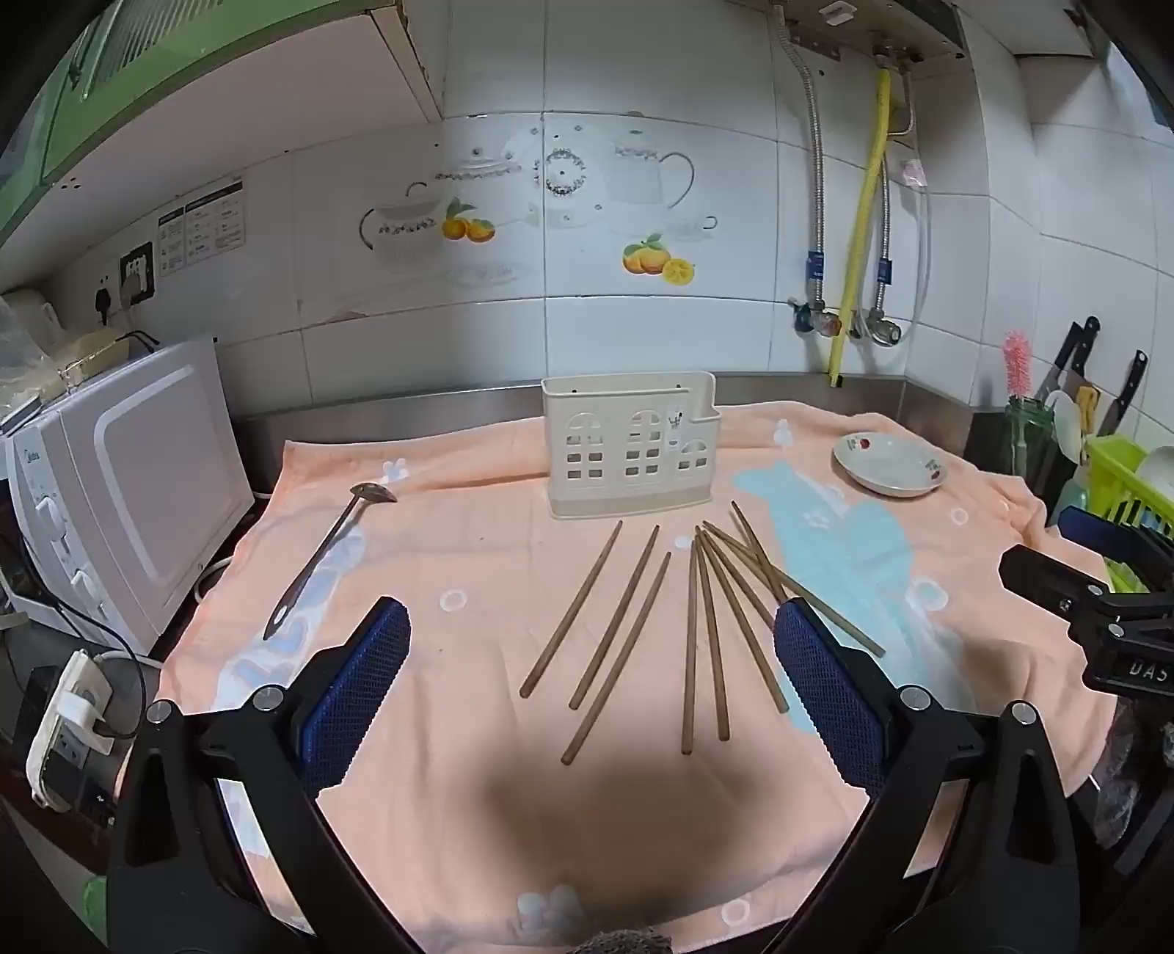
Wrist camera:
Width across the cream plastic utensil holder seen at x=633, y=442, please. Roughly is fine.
~19cm
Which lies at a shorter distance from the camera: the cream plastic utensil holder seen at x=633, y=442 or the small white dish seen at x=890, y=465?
the cream plastic utensil holder
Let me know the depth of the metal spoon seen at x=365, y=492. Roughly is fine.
~48cm
